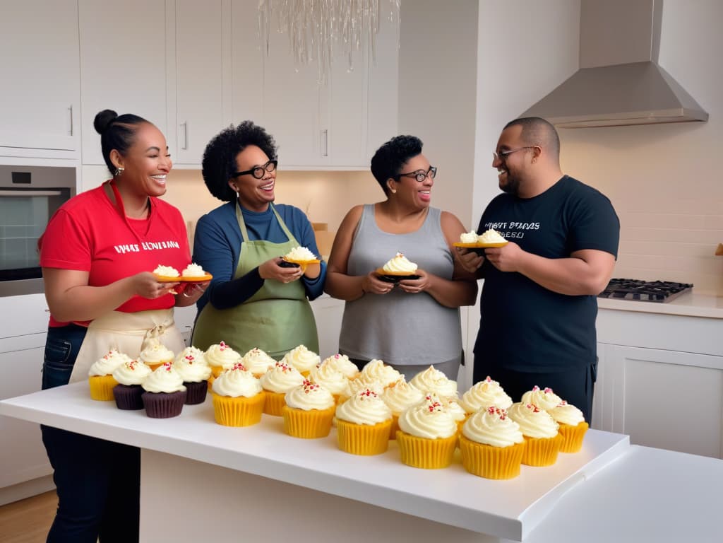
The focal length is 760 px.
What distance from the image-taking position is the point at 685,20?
3912mm

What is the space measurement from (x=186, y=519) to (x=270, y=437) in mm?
333

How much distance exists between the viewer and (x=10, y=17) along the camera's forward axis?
3.17 meters

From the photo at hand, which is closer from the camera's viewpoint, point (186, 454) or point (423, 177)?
point (186, 454)

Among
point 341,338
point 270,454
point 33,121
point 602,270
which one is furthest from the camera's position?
point 33,121

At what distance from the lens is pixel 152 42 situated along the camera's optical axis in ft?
12.3

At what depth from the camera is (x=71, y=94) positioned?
3.42 meters

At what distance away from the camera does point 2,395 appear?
128 inches

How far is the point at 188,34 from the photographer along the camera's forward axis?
393 cm

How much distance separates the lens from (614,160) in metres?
4.19

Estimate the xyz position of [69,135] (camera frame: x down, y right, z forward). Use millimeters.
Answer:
(-615, -1322, 3432)

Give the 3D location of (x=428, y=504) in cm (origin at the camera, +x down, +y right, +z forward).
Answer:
(40, 12, 130)

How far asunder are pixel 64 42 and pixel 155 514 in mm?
2379

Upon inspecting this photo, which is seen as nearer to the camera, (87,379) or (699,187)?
(87,379)

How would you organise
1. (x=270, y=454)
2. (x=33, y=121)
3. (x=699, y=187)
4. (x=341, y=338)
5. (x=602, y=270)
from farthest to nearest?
(x=699, y=187) → (x=33, y=121) → (x=341, y=338) → (x=602, y=270) → (x=270, y=454)

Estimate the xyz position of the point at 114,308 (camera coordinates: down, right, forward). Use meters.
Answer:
(0.10, -0.66, 2.03)

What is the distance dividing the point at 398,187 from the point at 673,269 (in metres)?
2.25

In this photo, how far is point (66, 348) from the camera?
2139 millimetres

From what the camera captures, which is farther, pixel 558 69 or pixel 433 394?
pixel 558 69

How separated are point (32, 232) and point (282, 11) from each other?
5.98 ft

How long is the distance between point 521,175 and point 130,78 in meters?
2.22

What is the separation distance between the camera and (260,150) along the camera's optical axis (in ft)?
8.02

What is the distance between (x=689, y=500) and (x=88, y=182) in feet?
9.60
